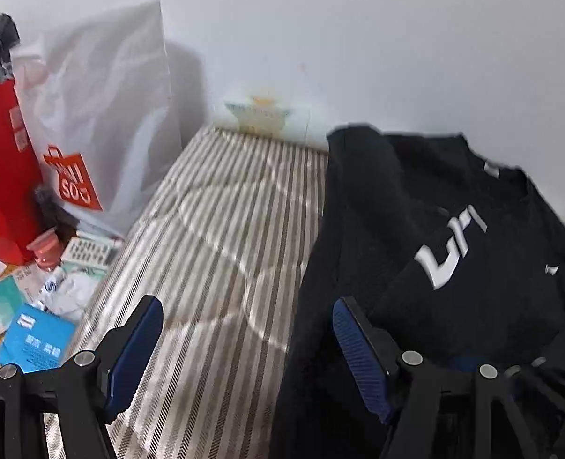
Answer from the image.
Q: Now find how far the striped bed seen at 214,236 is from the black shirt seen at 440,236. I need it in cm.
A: 18.7
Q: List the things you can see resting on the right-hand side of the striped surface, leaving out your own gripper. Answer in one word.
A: Clothing
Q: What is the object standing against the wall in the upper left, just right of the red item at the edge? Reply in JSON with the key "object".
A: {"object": "white plastic bag"}
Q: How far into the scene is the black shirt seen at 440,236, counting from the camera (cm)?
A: 21.8
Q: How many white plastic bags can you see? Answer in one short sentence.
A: I can see one white plastic bag.
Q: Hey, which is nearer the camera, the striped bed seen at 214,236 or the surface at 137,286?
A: surface at 137,286
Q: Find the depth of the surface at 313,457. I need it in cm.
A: 10.8
